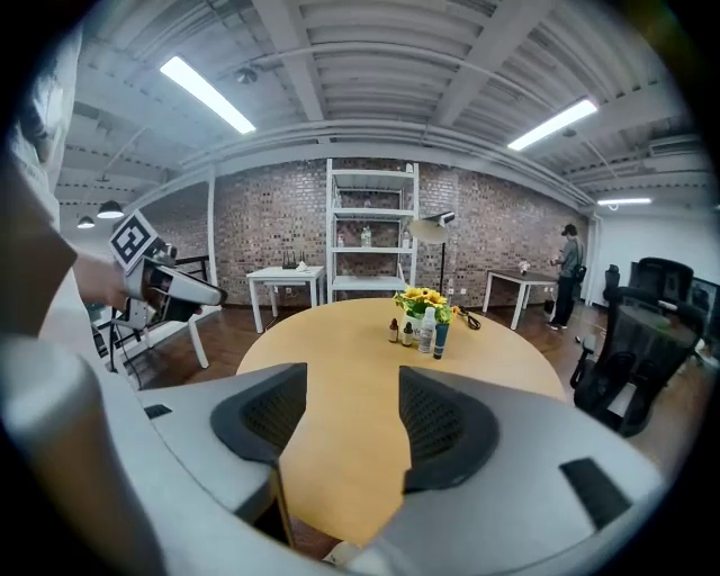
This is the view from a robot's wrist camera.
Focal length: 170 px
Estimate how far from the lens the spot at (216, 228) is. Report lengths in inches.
95.6
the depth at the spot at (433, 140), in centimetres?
182.7
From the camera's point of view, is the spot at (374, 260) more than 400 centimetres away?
No
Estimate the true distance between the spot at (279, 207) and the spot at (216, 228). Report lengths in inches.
51.2
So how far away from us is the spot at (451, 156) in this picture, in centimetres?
213.0
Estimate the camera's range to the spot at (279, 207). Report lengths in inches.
93.5
